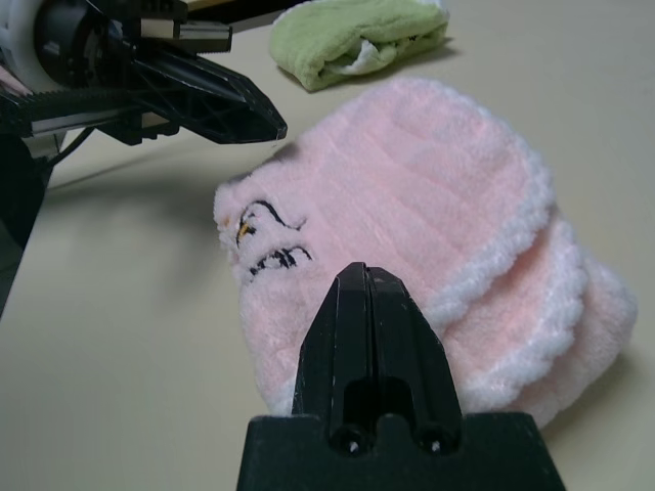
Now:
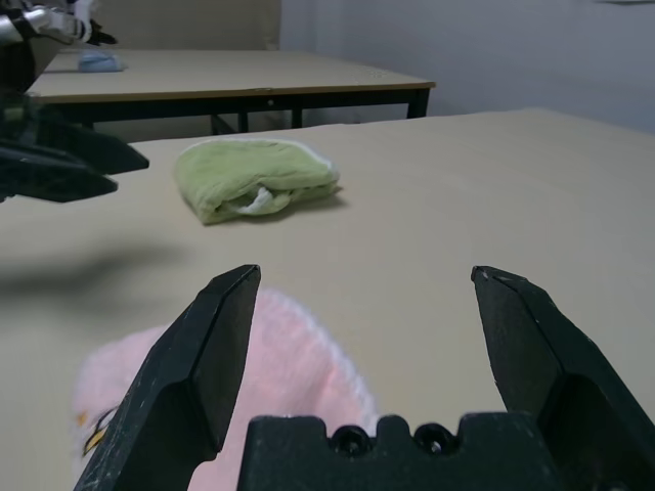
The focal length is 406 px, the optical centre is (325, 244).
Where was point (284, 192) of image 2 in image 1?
[388, 45]
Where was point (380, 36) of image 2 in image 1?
out of view
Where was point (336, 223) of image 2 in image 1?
[451, 70]
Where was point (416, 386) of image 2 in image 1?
[574, 204]
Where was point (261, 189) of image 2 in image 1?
[364, 43]
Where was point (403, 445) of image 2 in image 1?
on the gripper
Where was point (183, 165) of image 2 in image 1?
[278, 35]
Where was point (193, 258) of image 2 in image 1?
[305, 120]
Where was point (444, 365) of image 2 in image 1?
[607, 184]
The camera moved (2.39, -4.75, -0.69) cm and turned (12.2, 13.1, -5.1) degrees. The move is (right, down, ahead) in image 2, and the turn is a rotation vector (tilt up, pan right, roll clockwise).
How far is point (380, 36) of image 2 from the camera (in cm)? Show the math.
In image 1: out of view, so can't triangulate
Depth by eye ≈ 191.1 cm
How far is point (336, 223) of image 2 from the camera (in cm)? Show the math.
In image 1: (451, 70)
Lens distortion: small
Corrected for the turn = (451, 70) rotated by (-12.2, -13.1, 5.1) degrees = (359, 177)
Parallax in y = 177 - 223 = -46 px
Pixels from centre = 177 - 244 = -67 px
Depth = (focal length × move down - pixels from centre × move ahead) / parallax = (406 × (-4.75) - (-67) × (-0.69)) / (-46) = (-1928.5 - 46.23) / (-46) = -1974.73 / (-46) = 42.9 cm
